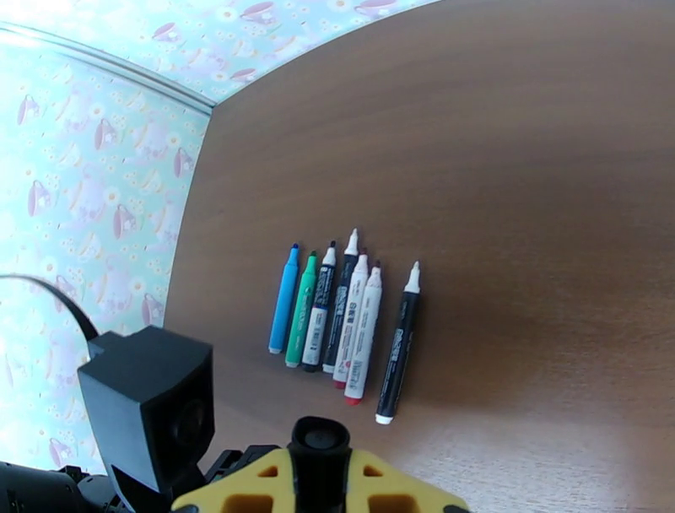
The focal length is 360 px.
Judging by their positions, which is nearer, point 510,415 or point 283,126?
point 510,415

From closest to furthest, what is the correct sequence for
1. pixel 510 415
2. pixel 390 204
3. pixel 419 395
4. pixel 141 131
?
pixel 510 415
pixel 419 395
pixel 390 204
pixel 141 131

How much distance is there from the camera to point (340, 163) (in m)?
0.385

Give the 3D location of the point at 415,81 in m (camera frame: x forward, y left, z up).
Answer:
(0.335, -0.096, 0.223)

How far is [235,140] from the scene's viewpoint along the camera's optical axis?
561 mm

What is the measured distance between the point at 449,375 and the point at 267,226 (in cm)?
29.2

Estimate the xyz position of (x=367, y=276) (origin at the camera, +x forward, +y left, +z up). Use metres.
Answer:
(0.323, -0.035, 0.007)

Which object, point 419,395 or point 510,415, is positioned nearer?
point 510,415

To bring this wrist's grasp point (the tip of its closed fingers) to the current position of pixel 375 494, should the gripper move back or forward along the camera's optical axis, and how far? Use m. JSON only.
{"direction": "back", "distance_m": 0.024}

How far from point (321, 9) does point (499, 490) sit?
0.631 metres

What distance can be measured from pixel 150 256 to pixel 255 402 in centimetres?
41.4

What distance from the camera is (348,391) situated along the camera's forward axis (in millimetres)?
305

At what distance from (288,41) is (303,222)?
1.188ft

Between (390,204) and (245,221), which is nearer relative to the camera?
(390,204)

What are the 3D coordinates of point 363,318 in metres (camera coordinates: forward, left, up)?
(0.311, -0.030, -0.030)

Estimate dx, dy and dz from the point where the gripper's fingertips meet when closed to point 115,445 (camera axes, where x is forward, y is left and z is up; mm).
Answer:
(2, 73, -5)

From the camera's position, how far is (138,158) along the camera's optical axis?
0.612 meters

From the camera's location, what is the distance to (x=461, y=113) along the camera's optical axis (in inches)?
11.53

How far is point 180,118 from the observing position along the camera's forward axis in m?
0.670

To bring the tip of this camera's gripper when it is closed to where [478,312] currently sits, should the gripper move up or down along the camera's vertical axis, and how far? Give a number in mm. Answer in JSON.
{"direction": "up", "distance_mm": 27}

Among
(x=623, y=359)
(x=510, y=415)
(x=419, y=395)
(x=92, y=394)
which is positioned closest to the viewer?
(x=92, y=394)

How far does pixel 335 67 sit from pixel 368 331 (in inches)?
14.42

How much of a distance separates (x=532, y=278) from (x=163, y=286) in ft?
2.167

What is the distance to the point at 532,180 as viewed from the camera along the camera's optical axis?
242mm

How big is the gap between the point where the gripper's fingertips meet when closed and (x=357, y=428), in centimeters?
23.6

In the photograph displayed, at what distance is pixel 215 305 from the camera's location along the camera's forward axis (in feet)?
1.630

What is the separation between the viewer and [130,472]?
3.70 inches
